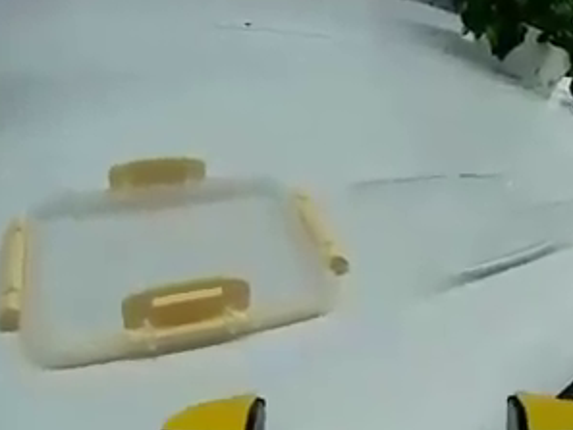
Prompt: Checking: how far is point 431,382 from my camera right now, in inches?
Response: The depth is 7.4 in.

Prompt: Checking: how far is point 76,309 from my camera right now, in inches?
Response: The depth is 7.3 in.

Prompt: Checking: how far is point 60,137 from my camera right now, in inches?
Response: The depth is 11.1 in.

